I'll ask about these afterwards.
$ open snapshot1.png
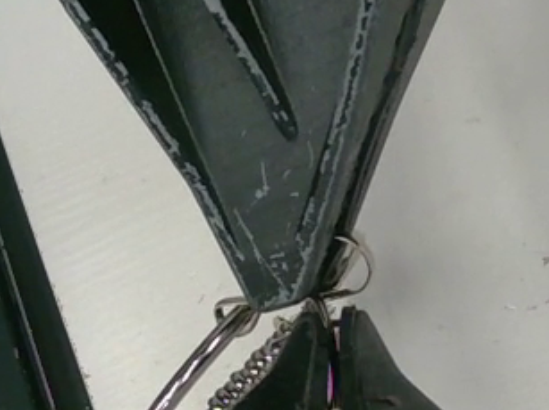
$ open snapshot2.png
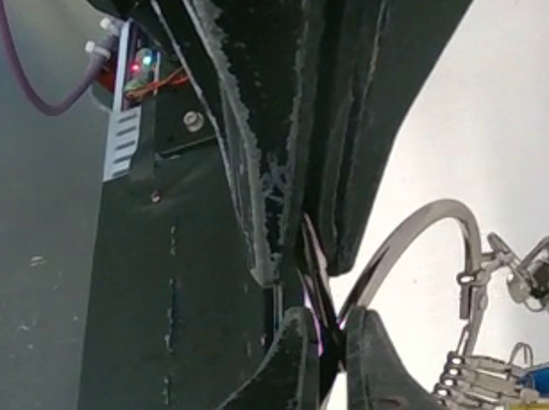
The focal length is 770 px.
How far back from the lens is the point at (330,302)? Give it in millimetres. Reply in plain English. Roughly 139 mm.
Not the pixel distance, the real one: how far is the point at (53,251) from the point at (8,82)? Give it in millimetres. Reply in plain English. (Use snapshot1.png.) About 96 mm.
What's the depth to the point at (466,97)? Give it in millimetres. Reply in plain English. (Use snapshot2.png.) Approximately 429 mm.
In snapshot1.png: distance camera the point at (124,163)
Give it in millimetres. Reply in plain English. Its depth is about 403 mm.
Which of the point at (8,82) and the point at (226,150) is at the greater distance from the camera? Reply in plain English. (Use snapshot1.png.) I'd go with the point at (8,82).
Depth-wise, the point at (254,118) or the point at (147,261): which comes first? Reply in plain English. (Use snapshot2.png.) The point at (254,118).
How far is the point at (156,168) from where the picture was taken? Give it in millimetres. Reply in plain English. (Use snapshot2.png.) 524 mm or so.
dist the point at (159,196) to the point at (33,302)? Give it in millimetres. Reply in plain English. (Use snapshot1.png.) Estimated: 84 mm.
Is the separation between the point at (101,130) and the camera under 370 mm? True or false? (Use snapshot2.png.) false
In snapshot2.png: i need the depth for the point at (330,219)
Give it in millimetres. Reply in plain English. Estimated at 130 mm.
